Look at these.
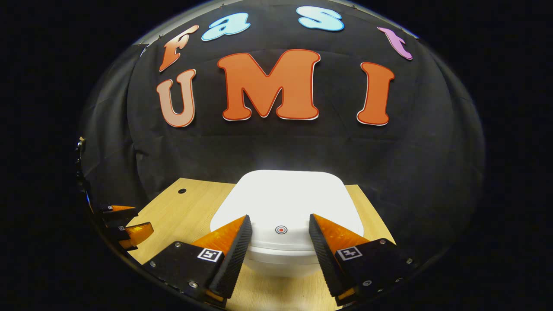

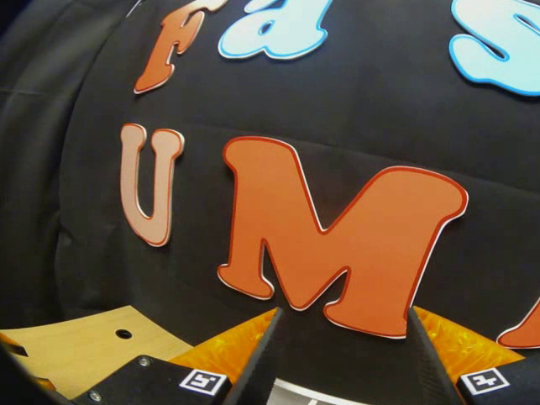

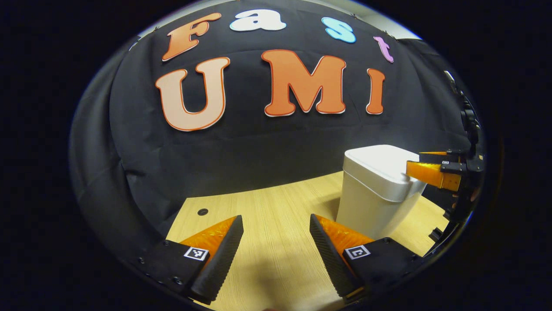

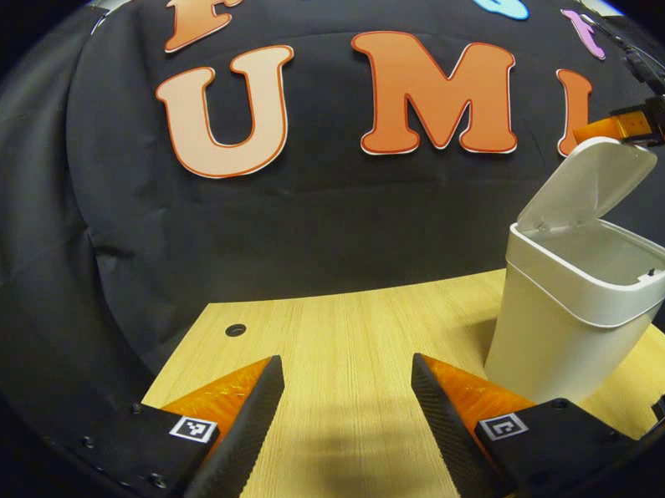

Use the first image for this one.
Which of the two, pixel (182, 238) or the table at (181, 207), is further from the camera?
The table at (181, 207).
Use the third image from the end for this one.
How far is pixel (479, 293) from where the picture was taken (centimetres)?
26.2 centimeters.
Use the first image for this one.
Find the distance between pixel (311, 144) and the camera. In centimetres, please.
51.9 centimeters.
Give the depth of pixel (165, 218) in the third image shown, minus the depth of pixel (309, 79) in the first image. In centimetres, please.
7.5 centimeters.
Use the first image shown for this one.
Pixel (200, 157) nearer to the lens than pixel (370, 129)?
Nope.
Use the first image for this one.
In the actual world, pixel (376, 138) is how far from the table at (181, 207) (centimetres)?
94.3 centimeters.
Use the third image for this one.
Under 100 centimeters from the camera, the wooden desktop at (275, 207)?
Yep.
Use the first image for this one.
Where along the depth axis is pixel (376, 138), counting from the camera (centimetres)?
46.2 centimeters.
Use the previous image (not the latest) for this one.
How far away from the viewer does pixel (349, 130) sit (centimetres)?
60.9 centimeters.
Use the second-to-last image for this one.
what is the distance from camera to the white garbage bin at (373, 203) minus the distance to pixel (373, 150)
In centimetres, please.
-10.0 centimeters.
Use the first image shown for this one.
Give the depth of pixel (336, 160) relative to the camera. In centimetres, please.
55.5 centimeters.
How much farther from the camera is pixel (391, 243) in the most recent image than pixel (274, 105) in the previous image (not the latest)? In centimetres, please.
12.0 centimeters.
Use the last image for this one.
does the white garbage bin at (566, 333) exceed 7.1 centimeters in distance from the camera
Yep.
